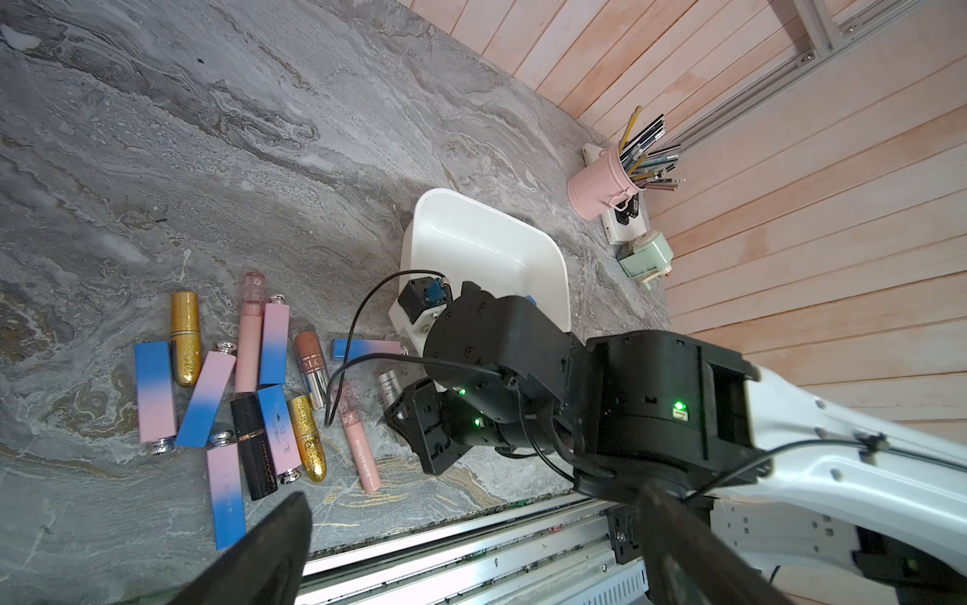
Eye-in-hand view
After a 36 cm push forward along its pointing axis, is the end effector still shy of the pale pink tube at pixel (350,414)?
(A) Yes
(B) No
(B)
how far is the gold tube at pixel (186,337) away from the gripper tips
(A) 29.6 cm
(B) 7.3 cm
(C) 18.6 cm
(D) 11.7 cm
(A)
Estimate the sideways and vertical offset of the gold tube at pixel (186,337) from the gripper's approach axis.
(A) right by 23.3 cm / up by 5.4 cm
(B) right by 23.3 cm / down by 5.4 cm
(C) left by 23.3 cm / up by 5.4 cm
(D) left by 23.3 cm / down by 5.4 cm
(D)
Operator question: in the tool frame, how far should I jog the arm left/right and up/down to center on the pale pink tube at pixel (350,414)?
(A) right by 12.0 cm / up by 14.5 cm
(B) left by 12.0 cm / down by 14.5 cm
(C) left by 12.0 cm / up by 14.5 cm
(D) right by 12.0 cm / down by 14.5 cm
(B)
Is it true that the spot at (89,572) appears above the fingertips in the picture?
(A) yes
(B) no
(B)
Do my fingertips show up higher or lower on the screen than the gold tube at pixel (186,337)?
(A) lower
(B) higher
(A)
